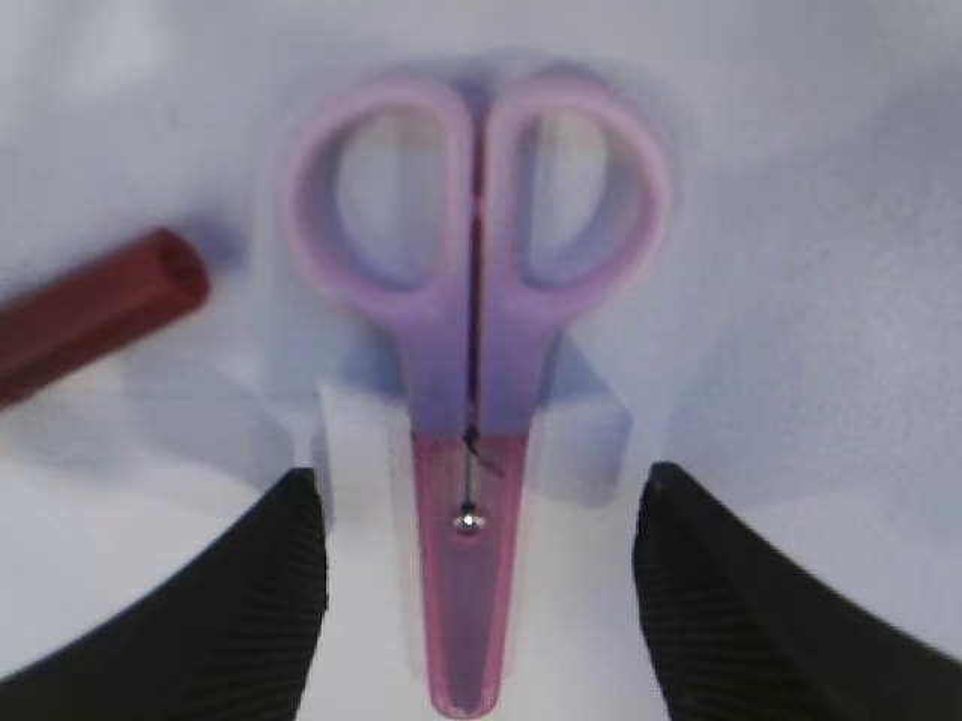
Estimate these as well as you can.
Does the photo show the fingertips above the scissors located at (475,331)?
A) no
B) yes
A)
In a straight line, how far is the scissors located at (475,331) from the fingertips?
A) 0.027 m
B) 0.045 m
A)
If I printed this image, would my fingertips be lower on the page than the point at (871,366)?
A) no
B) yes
B)
